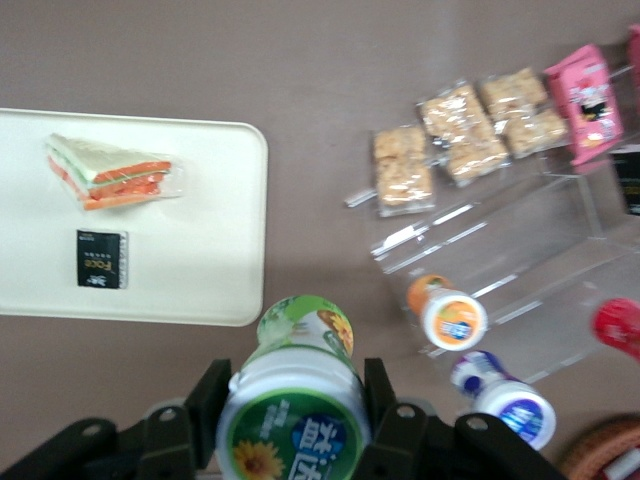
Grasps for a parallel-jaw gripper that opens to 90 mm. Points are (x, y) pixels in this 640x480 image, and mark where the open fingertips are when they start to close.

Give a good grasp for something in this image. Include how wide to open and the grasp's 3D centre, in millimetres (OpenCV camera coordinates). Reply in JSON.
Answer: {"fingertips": [[73, 257], [135, 264]], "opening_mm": 83, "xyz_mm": [-291, 27, 507]}

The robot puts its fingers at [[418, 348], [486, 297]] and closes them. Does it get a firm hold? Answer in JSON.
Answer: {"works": true}

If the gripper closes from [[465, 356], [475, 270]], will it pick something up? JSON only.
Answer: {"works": true}

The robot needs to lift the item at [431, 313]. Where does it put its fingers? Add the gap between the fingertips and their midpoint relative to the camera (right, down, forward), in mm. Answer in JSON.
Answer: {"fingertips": [[417, 339], [472, 285]], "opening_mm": 77, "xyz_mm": [121, 72, 385]}

